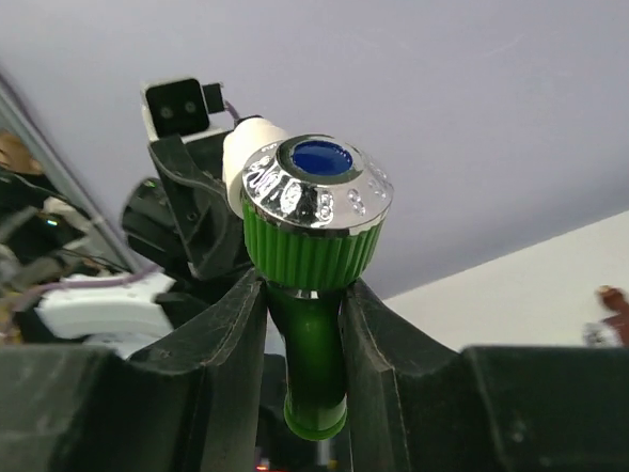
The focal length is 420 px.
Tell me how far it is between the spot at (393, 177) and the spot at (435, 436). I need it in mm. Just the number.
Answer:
677
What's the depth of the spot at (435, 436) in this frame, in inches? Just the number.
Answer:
1.2
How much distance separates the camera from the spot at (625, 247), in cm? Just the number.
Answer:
56.8
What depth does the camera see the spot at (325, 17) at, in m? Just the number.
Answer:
0.577
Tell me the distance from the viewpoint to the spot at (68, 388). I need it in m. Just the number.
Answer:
0.032
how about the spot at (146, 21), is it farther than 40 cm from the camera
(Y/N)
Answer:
Y
